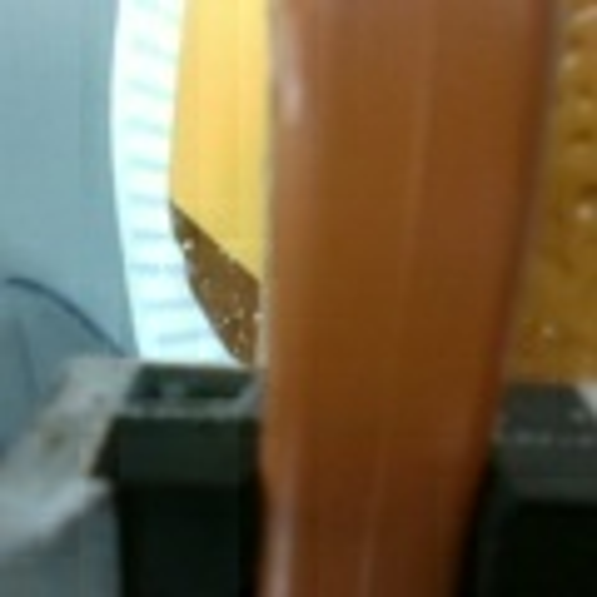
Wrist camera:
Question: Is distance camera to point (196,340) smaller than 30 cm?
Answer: Yes

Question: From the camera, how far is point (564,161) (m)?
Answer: About 0.098 m from the camera.

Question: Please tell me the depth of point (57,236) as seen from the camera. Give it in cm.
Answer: Estimated at 26.2 cm.

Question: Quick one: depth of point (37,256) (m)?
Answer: It's 0.275 m away.

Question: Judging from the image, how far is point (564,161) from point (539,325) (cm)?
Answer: Around 2.2 cm.

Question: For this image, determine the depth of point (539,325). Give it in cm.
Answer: I'd estimate 10.5 cm.

